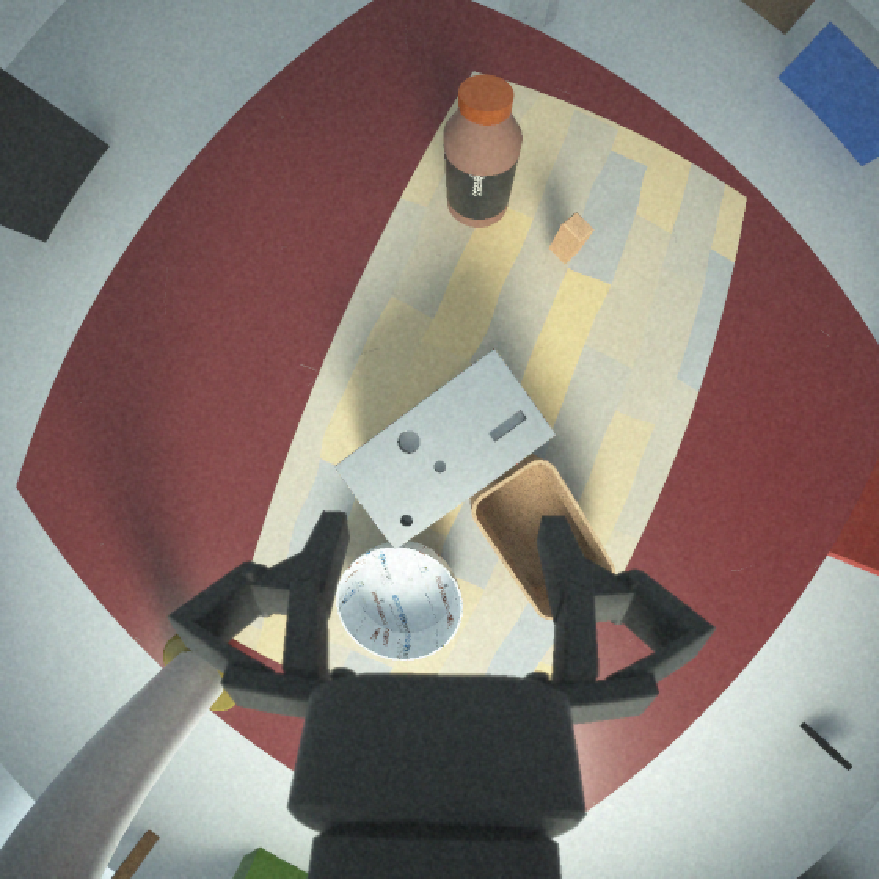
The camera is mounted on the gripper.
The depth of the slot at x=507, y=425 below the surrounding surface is 7 mm.
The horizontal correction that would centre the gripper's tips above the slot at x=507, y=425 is 44 mm.
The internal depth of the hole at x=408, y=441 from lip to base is 11 mm.
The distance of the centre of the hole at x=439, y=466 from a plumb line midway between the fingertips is 7 mm.
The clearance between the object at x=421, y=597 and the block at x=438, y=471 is 10 mm.
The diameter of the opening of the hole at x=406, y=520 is 8 mm.
